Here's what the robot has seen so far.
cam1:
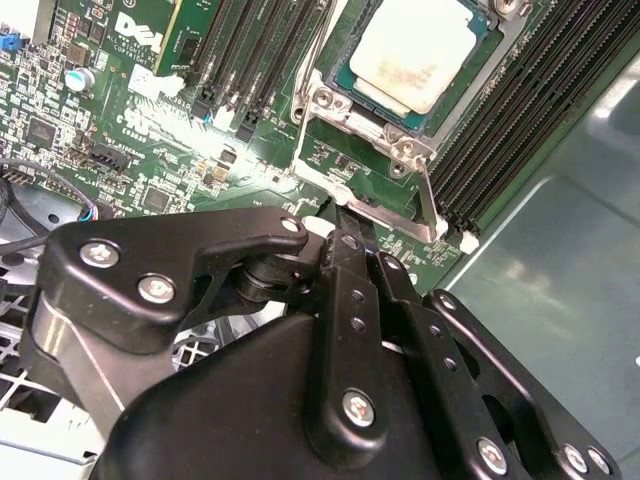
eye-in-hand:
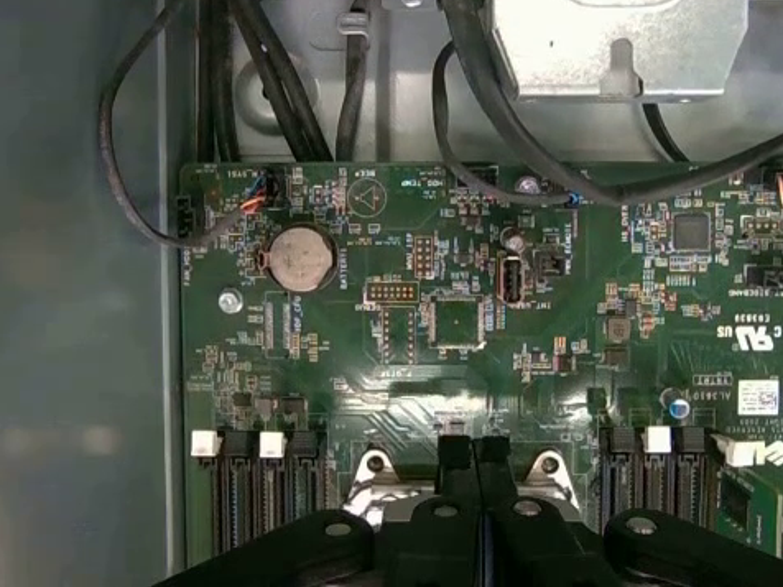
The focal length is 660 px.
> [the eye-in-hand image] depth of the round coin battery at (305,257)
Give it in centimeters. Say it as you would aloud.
twenty centimetres
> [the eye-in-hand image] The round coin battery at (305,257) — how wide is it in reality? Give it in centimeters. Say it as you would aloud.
two centimetres
